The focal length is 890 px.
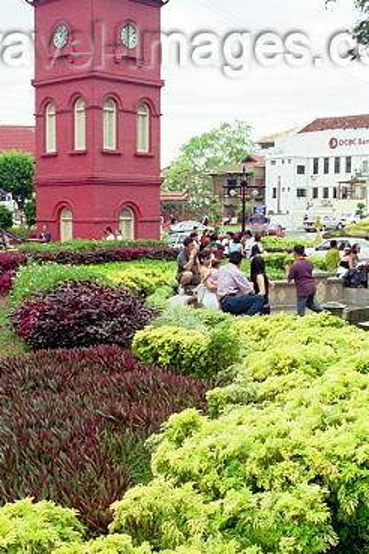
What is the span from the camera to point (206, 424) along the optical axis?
550 cm

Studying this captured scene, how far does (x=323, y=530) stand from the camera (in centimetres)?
435

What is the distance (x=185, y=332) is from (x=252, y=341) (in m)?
0.76

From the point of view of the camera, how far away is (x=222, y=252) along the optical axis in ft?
85.6

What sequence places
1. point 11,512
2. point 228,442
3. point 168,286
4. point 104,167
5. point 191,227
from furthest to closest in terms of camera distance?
point 191,227 > point 104,167 > point 168,286 > point 228,442 > point 11,512

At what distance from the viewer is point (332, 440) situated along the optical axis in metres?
4.94

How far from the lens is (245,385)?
712 centimetres

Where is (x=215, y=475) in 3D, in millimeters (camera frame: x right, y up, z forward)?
(170, -1090, 4858)

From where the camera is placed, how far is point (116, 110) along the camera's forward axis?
106ft

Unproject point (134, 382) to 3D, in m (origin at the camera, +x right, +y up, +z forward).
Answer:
(-0.43, -0.89, 7.53)

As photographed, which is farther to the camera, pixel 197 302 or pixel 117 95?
pixel 117 95

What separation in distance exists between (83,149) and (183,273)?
15929 millimetres

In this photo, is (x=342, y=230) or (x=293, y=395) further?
(x=342, y=230)

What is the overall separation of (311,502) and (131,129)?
95.4 ft

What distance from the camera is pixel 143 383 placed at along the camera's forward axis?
7.49 meters

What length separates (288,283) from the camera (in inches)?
716

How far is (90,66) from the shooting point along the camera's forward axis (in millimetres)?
31381

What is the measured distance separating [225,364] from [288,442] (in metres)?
4.06

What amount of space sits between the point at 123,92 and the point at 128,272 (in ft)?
49.4

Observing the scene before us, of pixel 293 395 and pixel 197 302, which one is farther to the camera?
pixel 197 302

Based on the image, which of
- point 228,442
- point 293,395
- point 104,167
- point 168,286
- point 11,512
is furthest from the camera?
point 104,167

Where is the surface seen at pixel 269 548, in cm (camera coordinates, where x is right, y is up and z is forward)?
(41, -131, 425)

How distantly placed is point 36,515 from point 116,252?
22.1m
